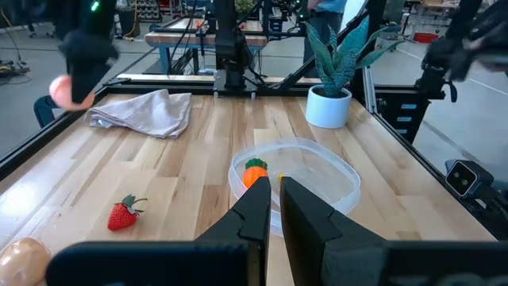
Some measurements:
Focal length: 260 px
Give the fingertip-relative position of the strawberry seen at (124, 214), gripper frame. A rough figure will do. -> left 179 mm / down 139 mm / forward 179 mm
